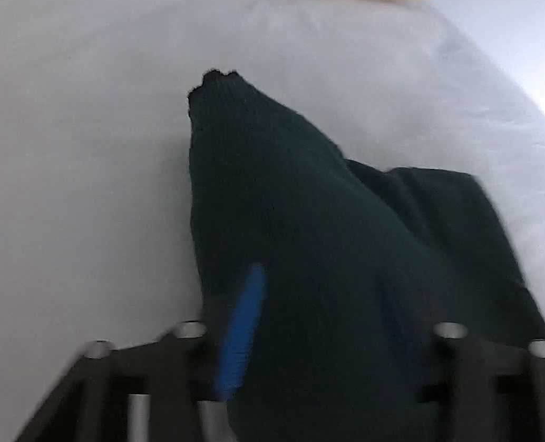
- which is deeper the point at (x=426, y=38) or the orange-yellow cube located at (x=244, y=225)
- I can't find the orange-yellow cube in this picture.
- Where in the image can you see a white bed?
- (x=66, y=109)
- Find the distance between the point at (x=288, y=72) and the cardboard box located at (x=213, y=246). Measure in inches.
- This image doesn't seem to have a cardboard box in it.
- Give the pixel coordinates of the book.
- The camera can't see the book from here.
- Which lies at the greater depth: the point at (x=484, y=264) or the point at (x=385, y=108)?
- The point at (x=385, y=108).
